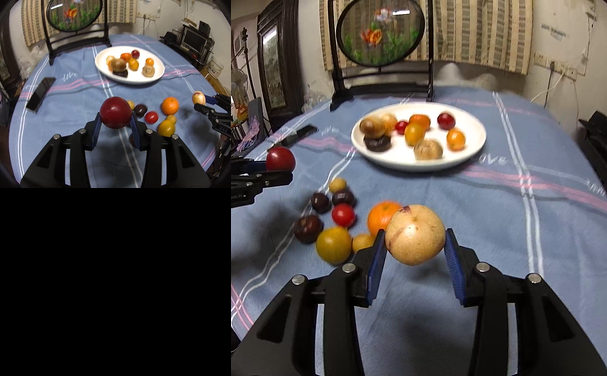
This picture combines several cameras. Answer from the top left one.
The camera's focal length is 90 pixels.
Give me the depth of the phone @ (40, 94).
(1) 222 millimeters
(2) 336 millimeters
(1)
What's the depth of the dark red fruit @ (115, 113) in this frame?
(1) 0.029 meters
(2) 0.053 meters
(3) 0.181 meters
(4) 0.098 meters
(4)
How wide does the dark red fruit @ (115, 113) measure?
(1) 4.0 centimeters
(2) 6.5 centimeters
(1)
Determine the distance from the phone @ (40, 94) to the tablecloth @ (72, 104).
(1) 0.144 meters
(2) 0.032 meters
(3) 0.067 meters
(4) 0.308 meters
(1)
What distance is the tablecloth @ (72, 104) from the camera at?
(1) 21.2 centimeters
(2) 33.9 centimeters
(1)
